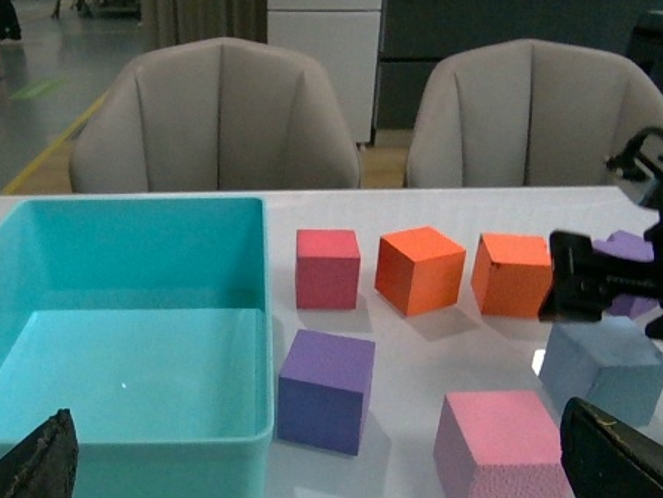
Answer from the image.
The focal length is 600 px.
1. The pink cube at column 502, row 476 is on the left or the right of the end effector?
right
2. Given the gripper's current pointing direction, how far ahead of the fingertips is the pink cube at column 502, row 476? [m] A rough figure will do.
0.16 m
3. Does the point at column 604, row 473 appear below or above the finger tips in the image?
below
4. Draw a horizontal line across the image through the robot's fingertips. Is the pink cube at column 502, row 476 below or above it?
below
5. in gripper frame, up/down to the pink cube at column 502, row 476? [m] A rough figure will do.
0.19 m down
